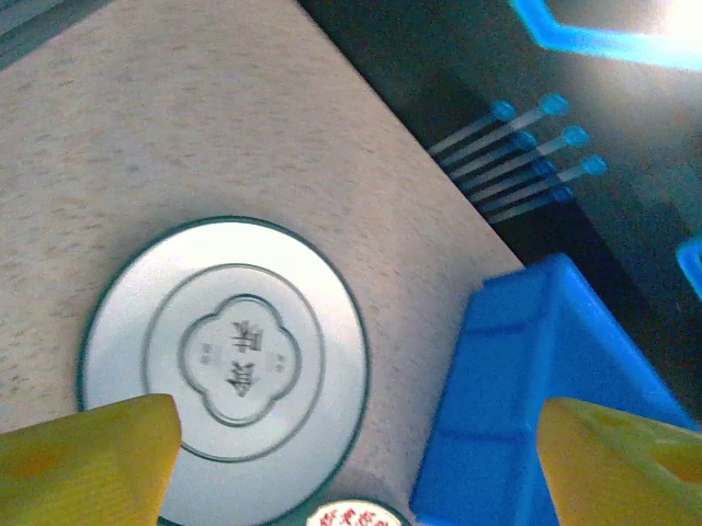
- does the gripper need to shift right to line up with the white plate at pixel (230, 318)
- no
- tcp to the blue bin at pixel (540, 339) along the approach axis, how far
Use centimeters. Roughly is fine.
- Around 19 centimeters to go.
- How far forward of the tool tip is the white plate at pixel (230, 318), along the tool axis (centimeters)? Roughly is fine.
- Around 15 centimeters to go.
- How should I move, left or right, to get my gripper in line with the blue bin at pixel (540, 339)?
- right
